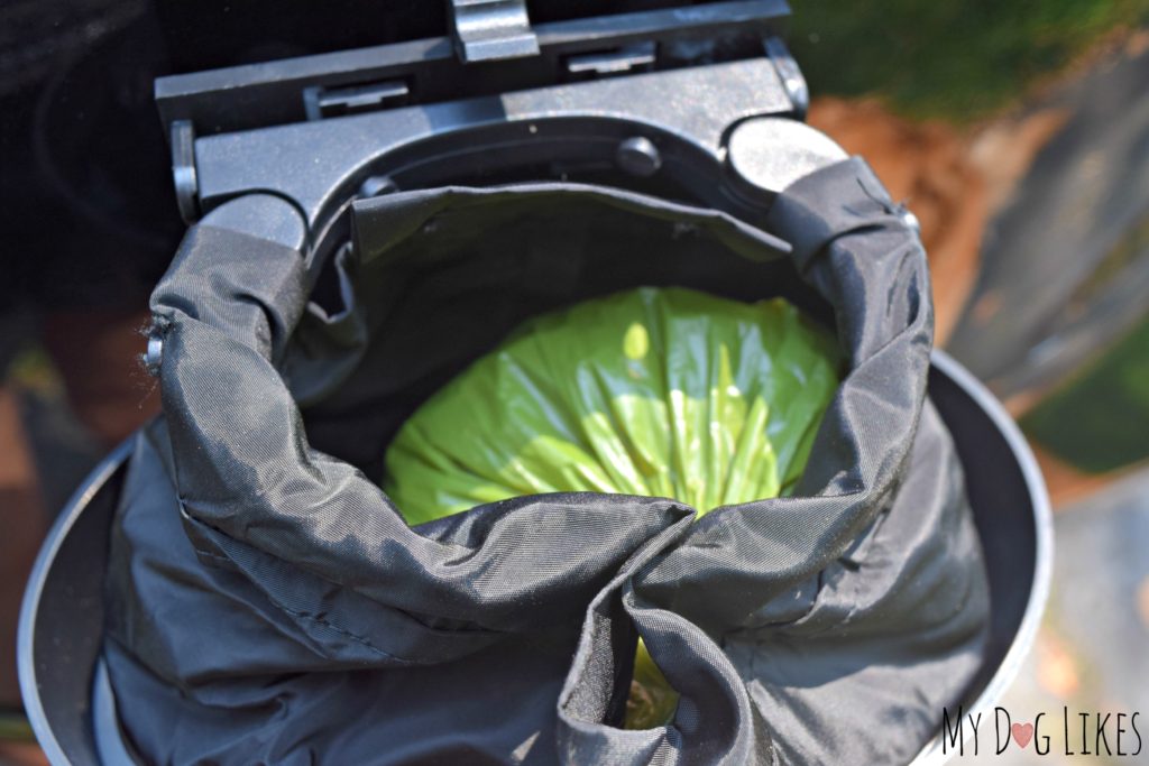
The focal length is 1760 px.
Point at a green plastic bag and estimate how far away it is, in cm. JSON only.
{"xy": [625, 415], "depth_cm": 31.1}
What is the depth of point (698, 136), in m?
0.311
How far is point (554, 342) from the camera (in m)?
0.326
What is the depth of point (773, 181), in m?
0.307
